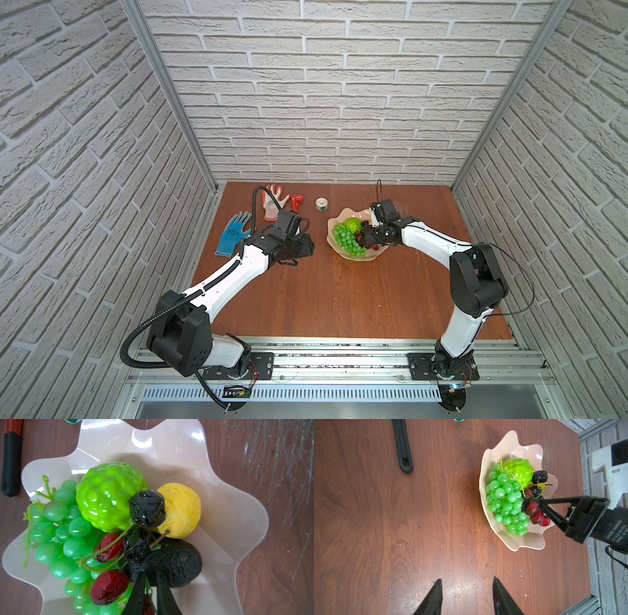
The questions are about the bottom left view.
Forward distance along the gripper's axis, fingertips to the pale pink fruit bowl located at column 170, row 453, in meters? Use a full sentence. Only counting the approach direction, the pale pink fruit bowl located at column 170, row 453 is forward of the fingertip plane by 0.073 m.
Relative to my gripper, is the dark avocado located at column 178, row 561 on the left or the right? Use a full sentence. Relative to the end effector, the dark avocado located at column 178, row 561 falls on the right.
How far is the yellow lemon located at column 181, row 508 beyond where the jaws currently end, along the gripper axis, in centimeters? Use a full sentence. Along the tool axis, the yellow lemon located at column 181, row 508 sits beyond the tool tip by 2.1 cm.
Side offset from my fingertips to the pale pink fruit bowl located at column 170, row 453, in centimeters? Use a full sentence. To be in line with the pale pink fruit bowl located at column 170, row 453, the fingertips should slide 2.2 cm right.
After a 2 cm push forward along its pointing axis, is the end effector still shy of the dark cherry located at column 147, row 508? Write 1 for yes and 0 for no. 0
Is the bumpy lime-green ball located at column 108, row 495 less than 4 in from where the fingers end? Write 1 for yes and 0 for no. 1
